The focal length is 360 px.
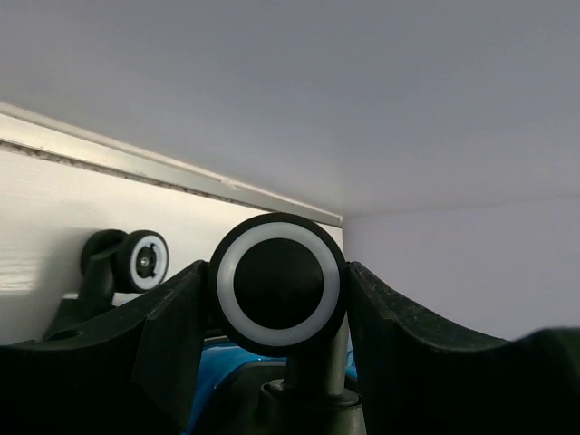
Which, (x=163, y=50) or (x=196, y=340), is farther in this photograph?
(x=163, y=50)

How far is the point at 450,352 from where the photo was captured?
46mm

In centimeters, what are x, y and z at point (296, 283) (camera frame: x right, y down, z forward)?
(0.1, 2.1, 12.6)

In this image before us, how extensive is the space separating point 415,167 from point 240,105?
0.31 m

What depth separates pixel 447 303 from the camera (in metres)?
0.89

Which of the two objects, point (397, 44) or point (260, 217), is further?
point (397, 44)

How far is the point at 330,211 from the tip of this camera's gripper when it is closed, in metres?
0.75

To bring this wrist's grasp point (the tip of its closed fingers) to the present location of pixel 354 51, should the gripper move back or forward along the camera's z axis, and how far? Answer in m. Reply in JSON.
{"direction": "forward", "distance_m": 0.070}

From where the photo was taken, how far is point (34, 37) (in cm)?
19.6

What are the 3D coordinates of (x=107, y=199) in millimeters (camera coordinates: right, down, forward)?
(-171, -21, 326)

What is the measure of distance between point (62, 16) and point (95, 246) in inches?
6.94

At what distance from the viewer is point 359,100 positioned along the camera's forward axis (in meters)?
0.29

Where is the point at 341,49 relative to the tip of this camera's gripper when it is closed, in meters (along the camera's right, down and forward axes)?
(0.036, -0.123, 0.068)

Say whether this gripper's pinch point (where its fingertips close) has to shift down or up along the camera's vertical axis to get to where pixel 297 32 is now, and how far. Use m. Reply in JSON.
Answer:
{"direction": "up", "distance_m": 0.124}

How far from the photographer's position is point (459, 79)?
258 millimetres

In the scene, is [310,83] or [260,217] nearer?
[260,217]

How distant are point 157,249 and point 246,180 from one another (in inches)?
9.88

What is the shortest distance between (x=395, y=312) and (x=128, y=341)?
59 mm

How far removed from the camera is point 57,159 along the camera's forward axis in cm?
29.2

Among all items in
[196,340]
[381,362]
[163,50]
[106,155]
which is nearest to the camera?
[381,362]

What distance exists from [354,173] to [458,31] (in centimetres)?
33.5

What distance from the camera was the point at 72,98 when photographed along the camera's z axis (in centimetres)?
26.5

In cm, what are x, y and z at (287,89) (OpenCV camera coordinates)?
(-0.4, -10.1, 26.8)

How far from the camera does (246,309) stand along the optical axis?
124 millimetres

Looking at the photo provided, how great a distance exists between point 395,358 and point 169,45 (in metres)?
0.21

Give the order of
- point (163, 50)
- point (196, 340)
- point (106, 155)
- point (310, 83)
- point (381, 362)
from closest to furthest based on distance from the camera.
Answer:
1. point (381, 362)
2. point (196, 340)
3. point (163, 50)
4. point (310, 83)
5. point (106, 155)

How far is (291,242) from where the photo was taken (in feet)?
0.43
